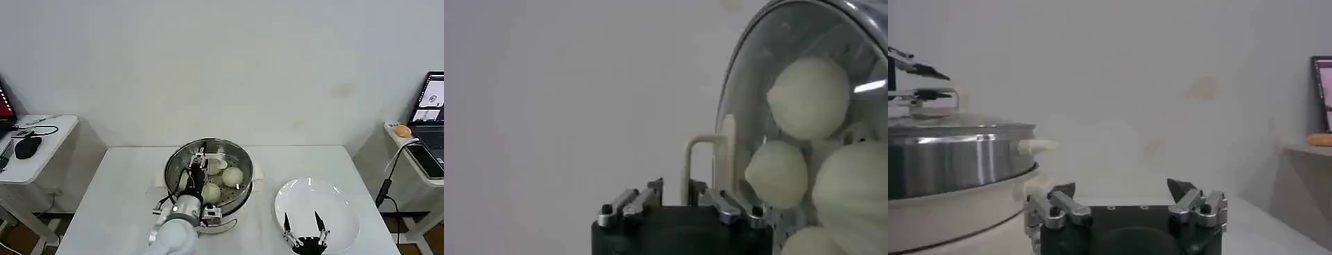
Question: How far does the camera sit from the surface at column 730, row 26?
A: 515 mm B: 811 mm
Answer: A

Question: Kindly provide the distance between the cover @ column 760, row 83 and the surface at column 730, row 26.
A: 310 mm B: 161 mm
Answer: A

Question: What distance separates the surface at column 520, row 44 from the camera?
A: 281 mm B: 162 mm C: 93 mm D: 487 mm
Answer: D

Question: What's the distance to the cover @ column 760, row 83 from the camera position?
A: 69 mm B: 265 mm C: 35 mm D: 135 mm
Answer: B

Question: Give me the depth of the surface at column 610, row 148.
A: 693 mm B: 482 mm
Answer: B

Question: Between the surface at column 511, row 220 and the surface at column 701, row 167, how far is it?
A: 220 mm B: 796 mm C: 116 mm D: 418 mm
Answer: D

